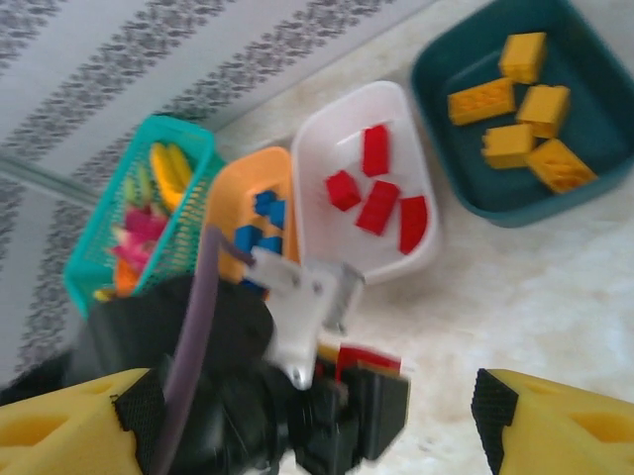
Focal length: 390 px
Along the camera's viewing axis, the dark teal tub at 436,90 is 485 mm out.
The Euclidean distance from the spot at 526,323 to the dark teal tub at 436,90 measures 296 mm.
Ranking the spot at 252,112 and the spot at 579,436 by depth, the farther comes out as the spot at 252,112.
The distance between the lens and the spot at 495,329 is 377 mm.
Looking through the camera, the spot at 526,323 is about 364 mm away.
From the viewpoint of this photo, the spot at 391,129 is 517 mm away.
